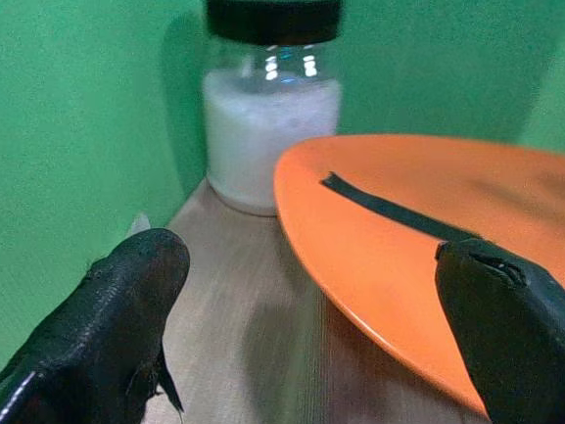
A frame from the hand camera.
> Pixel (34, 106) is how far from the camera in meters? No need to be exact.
0.19
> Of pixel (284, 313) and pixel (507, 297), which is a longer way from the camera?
pixel (284, 313)
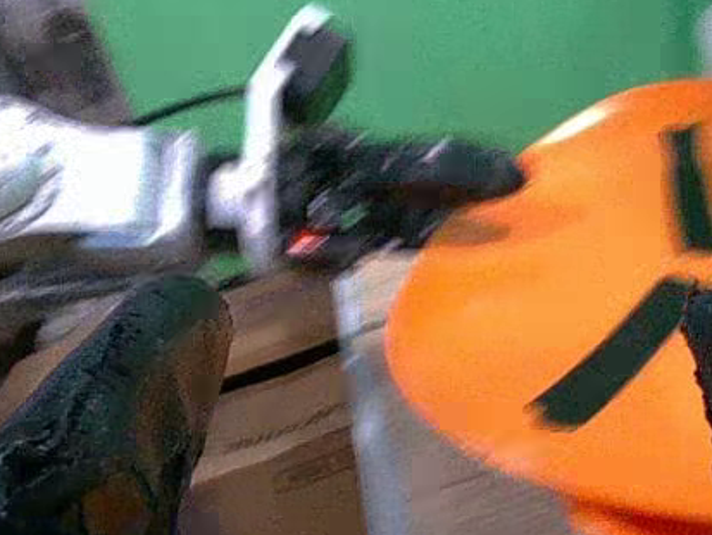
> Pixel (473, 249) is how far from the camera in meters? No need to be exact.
0.27
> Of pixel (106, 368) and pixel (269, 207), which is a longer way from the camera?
pixel (269, 207)
